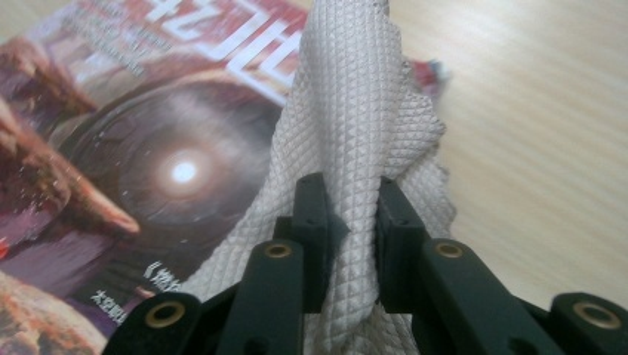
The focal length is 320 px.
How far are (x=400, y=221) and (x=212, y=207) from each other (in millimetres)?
80

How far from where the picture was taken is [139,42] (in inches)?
6.49

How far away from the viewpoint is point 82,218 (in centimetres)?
12.2

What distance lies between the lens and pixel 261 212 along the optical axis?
103mm

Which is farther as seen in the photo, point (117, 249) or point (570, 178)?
point (570, 178)

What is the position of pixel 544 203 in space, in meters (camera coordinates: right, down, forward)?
(0.098, 0.011, 0.135)

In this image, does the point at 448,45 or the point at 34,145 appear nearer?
the point at 34,145

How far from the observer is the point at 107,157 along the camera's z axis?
0.434 feet

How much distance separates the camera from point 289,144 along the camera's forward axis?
0.10 metres

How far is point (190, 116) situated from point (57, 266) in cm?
7.6

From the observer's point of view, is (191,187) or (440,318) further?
(191,187)

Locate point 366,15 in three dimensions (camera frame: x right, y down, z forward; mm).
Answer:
(15, -47, 92)

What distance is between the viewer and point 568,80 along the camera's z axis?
16.3 centimetres

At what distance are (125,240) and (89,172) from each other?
1.36 inches

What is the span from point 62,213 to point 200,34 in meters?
0.11

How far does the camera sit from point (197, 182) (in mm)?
130

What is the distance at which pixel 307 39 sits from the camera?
9.9 centimetres

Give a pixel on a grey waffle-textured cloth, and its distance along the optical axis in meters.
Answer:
(356, 139), 0.085 meters
